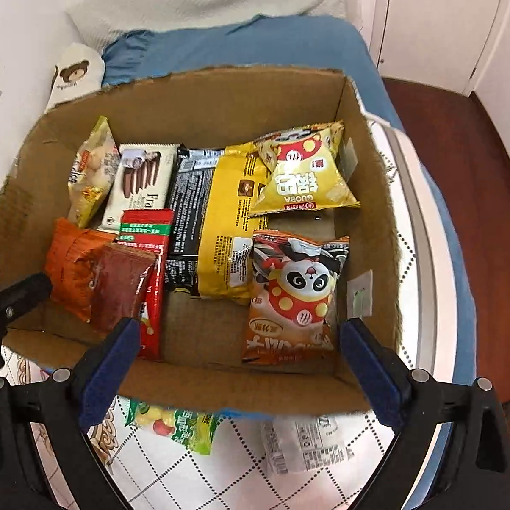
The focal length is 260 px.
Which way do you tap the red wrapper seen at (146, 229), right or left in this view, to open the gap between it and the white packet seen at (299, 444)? Left
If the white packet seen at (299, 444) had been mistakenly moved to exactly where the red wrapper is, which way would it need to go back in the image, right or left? Right
